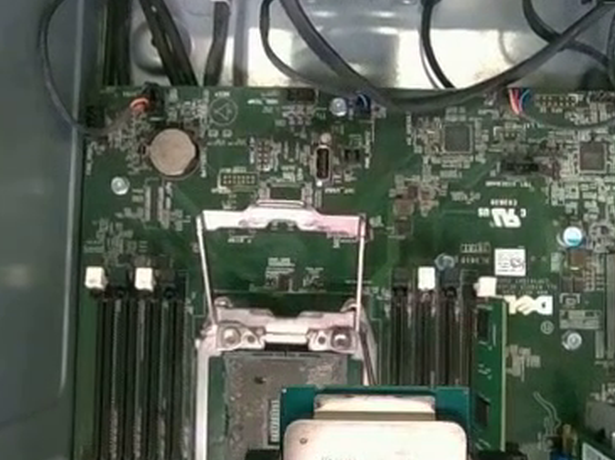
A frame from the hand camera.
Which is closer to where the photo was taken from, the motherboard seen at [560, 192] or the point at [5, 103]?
The motherboard seen at [560, 192] and the point at [5, 103] differ in depth, and the closer of them is the point at [5, 103].
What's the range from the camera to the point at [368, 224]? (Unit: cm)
The point at [368, 224] lies at roughly 28.6 cm from the camera.
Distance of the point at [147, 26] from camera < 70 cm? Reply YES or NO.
YES
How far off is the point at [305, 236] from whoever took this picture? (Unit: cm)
The distance between the lens and the point at [305, 236] is 28.8 cm.
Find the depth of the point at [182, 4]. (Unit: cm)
In camera coordinates, the point at [182, 4] has a depth of 31.5 cm.
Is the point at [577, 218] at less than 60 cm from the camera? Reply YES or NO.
YES
